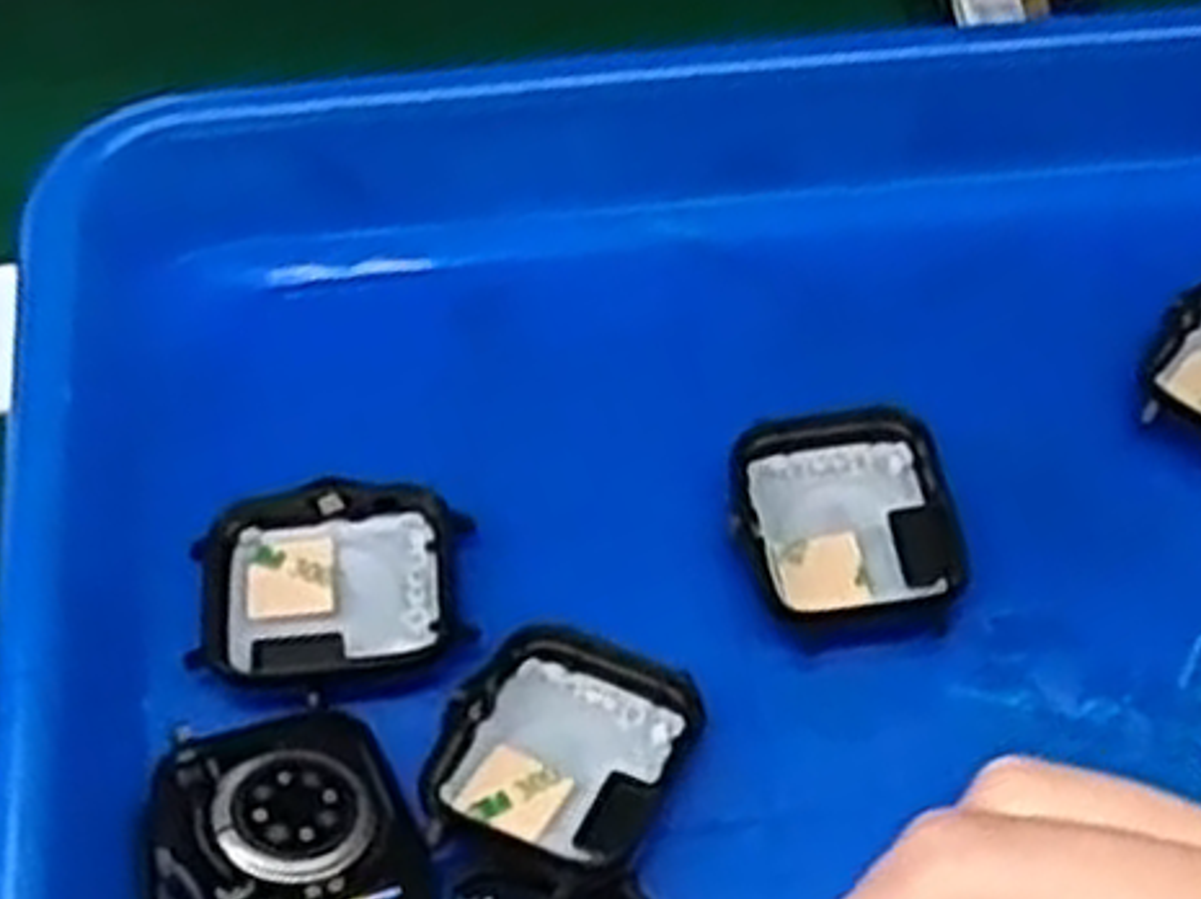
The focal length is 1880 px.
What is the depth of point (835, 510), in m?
0.33
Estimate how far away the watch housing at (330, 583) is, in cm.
32.6
